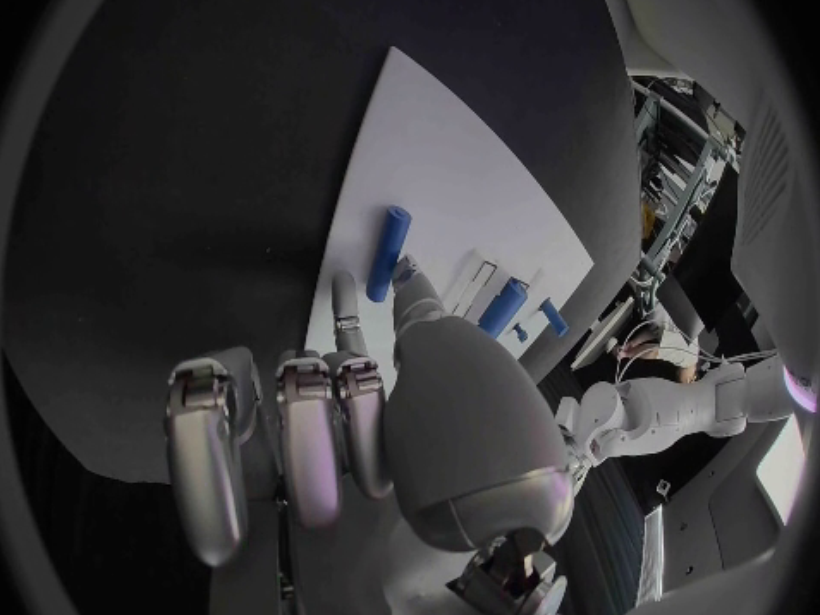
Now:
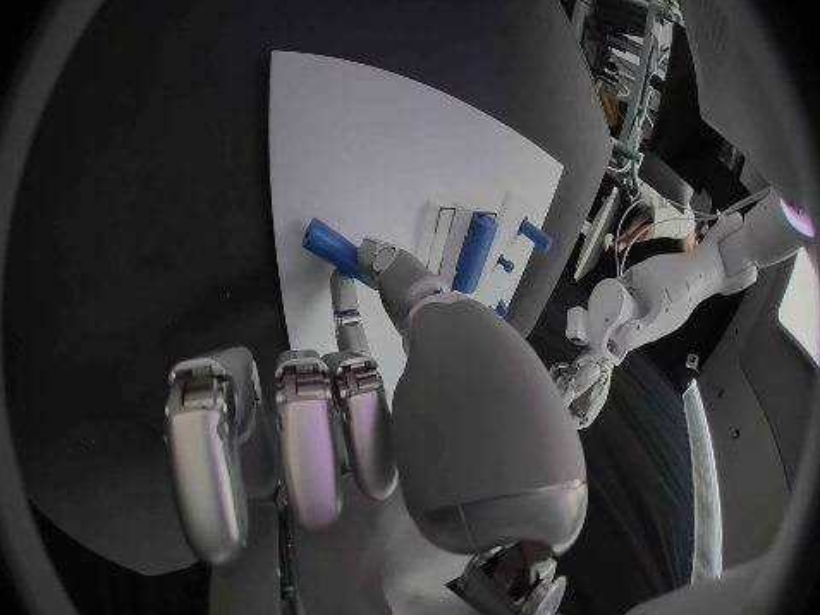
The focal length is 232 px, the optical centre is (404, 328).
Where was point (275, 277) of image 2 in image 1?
[320, 257]
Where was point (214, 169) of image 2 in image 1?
[299, 126]
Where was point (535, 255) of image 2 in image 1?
[545, 333]
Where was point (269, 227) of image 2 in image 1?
[331, 207]
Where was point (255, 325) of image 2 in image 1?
[284, 292]
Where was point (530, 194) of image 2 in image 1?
[558, 278]
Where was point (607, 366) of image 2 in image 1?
[585, 464]
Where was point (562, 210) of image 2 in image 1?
[581, 302]
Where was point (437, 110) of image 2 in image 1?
[506, 172]
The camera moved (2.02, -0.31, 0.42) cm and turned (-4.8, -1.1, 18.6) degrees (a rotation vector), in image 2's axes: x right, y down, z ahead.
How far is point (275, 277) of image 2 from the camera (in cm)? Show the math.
Same point in image 1: (320, 257)
Lens distortion: too large to triangulate
Depth ≈ 13.2 cm
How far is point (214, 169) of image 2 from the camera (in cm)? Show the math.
Same point in image 1: (299, 126)
Lens distortion: too large to triangulate
Depth ≈ 7.9 cm
